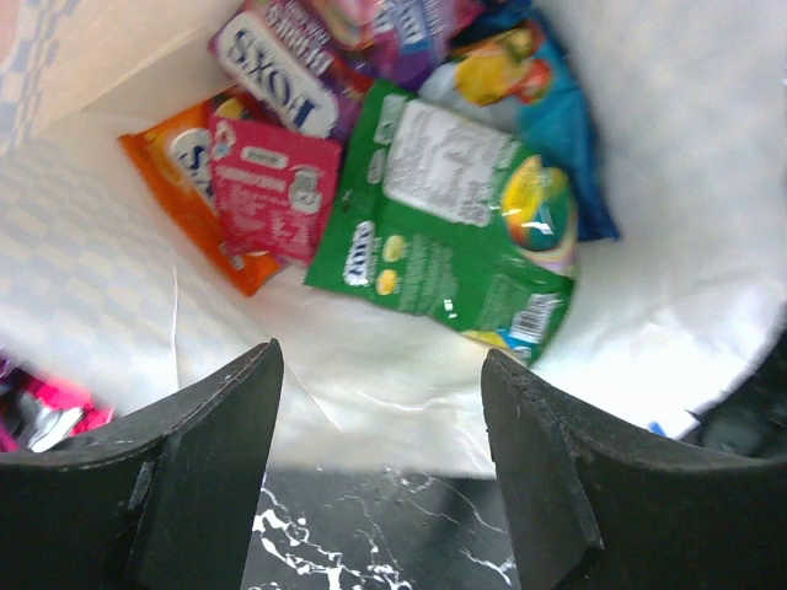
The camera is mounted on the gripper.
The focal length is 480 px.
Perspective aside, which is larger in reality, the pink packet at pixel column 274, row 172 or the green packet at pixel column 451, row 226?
green packet

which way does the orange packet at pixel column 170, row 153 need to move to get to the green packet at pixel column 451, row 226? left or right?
right

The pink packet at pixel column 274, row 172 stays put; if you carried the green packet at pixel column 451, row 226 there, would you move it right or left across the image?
left

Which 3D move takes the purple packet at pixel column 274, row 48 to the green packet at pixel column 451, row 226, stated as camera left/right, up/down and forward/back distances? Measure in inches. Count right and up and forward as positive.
4.1, -4.2, 0.0

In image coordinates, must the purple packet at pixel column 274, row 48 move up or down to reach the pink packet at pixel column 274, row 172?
down

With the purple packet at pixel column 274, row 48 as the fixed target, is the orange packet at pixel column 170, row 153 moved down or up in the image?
up

